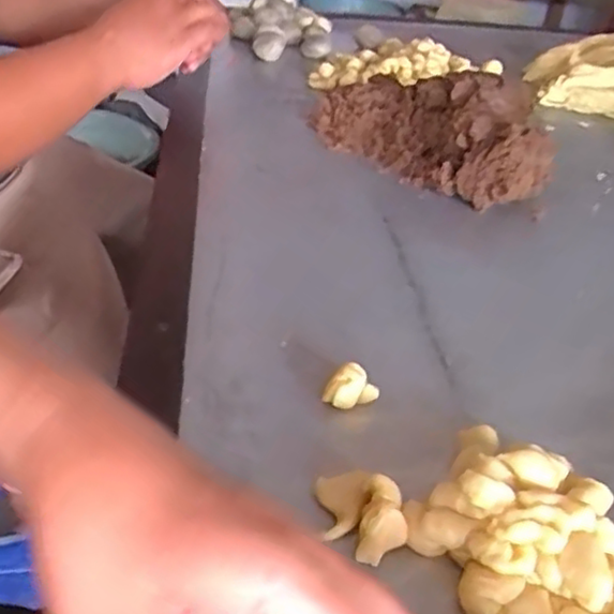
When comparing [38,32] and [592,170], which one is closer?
[592,170]

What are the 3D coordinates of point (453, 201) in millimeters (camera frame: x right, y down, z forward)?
(130, -93, 642)

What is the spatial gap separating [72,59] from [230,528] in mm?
519

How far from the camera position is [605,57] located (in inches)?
37.83

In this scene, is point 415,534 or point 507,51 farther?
point 507,51

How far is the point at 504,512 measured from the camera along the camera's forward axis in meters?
0.304

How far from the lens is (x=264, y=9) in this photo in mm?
1019

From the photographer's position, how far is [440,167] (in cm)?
63.5

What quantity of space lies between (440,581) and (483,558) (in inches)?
0.93

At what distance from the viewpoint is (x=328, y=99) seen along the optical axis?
78.0cm

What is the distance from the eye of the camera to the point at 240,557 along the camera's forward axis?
20.7 cm

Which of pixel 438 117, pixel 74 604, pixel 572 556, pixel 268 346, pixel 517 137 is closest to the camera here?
pixel 74 604

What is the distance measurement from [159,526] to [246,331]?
0.779 feet

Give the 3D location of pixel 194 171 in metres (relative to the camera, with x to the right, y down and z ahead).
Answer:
(-0.100, -0.120, 0.638)

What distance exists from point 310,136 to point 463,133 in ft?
0.560

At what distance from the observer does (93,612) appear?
0.659ft

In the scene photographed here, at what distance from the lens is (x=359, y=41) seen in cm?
108.0

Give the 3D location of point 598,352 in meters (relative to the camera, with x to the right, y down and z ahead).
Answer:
(0.207, 0.032, 0.515)

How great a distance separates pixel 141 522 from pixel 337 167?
0.539 meters

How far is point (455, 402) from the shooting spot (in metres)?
0.411

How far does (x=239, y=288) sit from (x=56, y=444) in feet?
0.855

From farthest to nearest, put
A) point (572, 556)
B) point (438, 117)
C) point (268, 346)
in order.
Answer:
point (438, 117)
point (268, 346)
point (572, 556)
